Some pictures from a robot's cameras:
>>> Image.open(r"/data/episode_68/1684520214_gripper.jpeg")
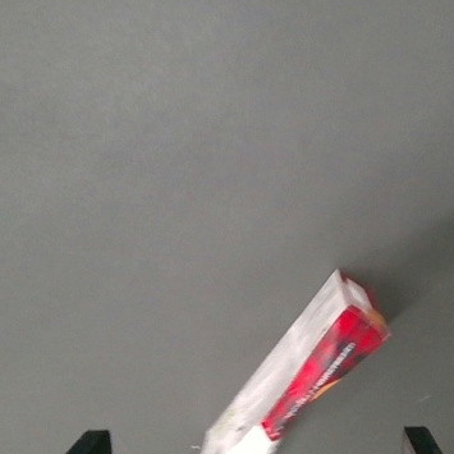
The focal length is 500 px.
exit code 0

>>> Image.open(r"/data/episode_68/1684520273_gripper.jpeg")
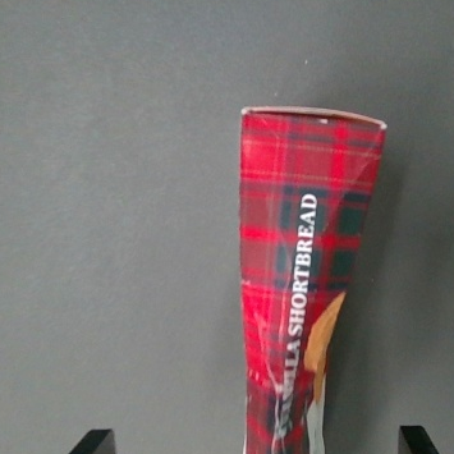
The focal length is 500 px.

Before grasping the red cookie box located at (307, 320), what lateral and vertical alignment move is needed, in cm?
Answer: 1.7 centimetres right; 4.3 centimetres up
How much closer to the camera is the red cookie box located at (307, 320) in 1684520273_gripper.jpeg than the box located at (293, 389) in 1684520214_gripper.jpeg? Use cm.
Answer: 23.3 centimetres
